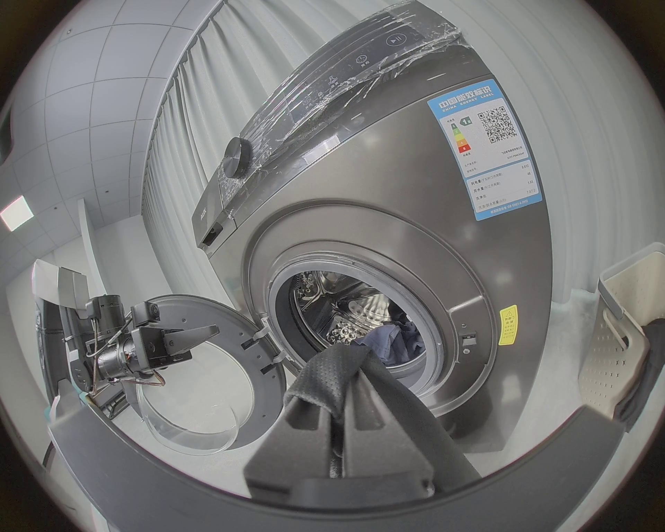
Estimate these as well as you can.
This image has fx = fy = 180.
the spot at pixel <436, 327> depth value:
18.7cm
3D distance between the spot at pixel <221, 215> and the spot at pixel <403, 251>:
29.6cm
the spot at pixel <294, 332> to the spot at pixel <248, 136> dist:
38.4cm
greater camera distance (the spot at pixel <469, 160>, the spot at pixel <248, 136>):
the spot at pixel <248, 136>
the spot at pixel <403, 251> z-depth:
17.9cm
